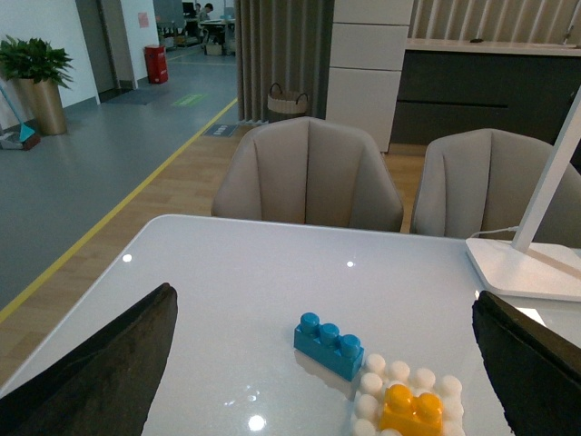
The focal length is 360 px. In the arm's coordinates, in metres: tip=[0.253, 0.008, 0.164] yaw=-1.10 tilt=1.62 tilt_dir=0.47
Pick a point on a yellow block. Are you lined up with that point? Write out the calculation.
Yellow block: pixel (411, 410)
Spot straight below the gripper: below the image
Offset right in the image ≈ 0.133 m
Offset up in the image ≈ 0.175 m
Image right, in the arm's axes = (cos(yaw), sin(yaw)) = (cos(-1.10), sin(-1.10)) = (0.454, -0.891)
Image up, in the arm's axes = (-sin(yaw), cos(yaw)) = (0.891, 0.454)
Move = offset right · image right + offset up · image up = 0.133 · (0.454, -0.891) + 0.175 · (0.891, 0.454) = (0.216, -0.039) m
Goal = tip + move = (0.253, 0.008) + (0.216, -0.039) = (0.469, -0.031) m
Length of the move = √(0.216² + (-0.039)²) = 0.219 m
Lined up (within 0.02 m)? 0.219 ≥ 0.02, so no
